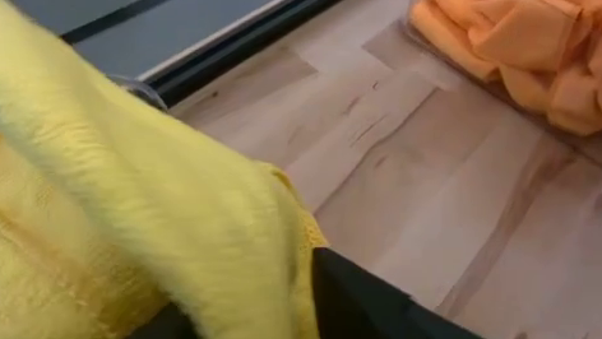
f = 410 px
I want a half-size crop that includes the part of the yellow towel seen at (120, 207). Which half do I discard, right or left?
right
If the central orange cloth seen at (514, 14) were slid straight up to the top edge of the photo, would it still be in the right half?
yes
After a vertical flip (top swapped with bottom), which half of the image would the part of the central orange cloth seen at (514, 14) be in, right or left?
right
